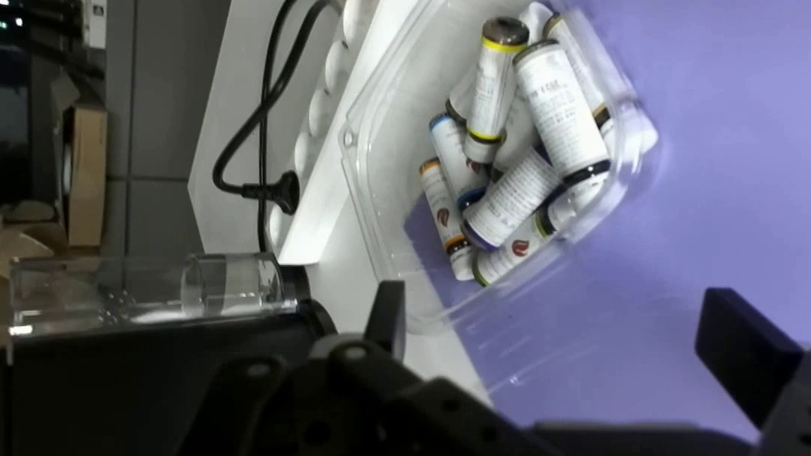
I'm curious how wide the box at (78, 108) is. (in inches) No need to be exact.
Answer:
Best guess: 4in.
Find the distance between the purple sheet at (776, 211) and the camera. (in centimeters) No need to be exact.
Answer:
Maybe 21cm.
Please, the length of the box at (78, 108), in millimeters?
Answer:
Somewhere around 384mm.
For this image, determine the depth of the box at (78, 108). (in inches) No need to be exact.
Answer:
48in from the camera.
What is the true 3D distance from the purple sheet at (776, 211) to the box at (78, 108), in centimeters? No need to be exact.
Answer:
Roughly 141cm.
